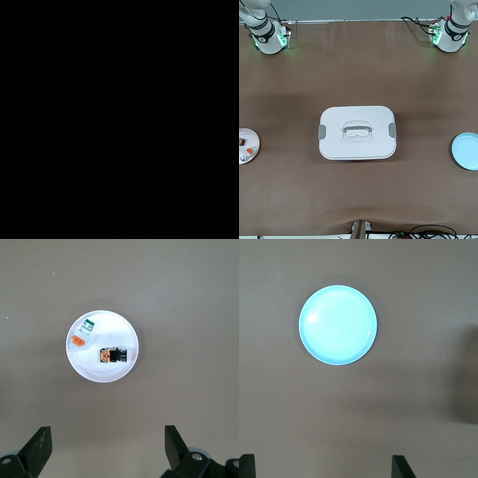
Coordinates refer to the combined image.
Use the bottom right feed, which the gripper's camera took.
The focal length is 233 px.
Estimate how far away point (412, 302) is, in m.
0.557
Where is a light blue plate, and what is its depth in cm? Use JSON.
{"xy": [337, 324], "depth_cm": 56.1}
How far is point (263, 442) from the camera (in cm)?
62.1
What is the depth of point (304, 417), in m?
0.609
